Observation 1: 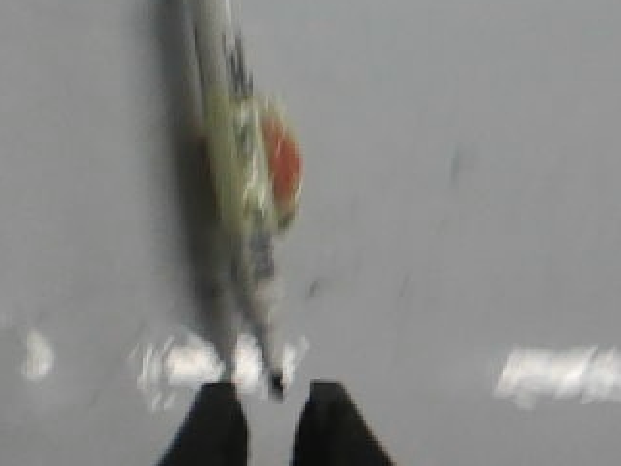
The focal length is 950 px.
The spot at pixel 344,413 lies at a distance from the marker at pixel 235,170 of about 171 millimetres.
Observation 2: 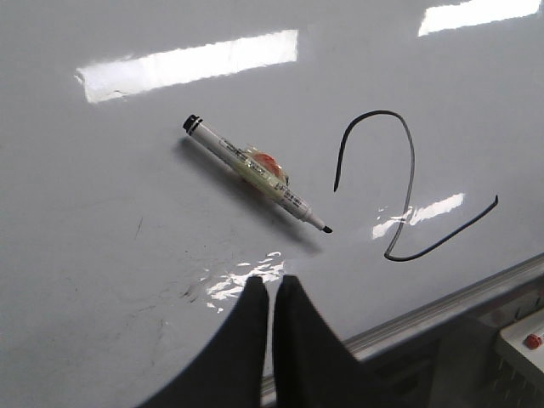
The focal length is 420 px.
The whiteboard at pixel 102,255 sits 279 millimetres from the camera.
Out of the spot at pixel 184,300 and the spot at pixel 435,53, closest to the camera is the spot at pixel 184,300.
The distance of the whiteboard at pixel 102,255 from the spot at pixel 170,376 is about 91 millimetres.
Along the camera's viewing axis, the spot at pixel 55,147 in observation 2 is 285 millimetres out.
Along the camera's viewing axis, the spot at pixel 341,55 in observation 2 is 391 millimetres out.
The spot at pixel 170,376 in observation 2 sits 275 millimetres from the camera.
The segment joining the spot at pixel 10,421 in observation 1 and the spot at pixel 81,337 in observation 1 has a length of 29 millimetres.
